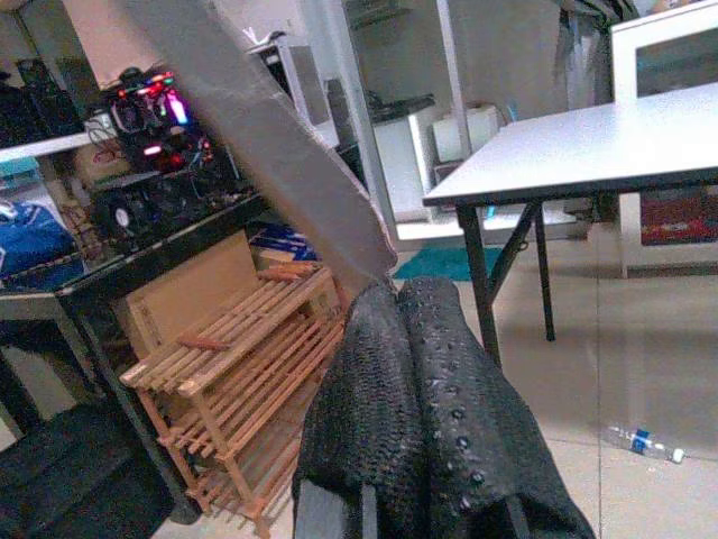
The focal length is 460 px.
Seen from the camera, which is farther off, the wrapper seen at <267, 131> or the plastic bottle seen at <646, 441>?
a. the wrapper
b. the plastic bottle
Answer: b.
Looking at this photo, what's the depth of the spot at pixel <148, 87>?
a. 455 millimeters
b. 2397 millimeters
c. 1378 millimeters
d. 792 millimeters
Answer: c.
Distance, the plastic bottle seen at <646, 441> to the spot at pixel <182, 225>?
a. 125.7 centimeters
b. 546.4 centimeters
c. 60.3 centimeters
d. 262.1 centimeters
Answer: a.
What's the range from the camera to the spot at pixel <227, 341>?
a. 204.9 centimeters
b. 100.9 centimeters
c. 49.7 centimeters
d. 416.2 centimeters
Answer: b.
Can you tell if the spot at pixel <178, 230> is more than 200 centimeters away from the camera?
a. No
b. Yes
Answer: a.
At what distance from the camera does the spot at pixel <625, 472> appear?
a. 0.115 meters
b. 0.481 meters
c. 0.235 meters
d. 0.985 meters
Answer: d.
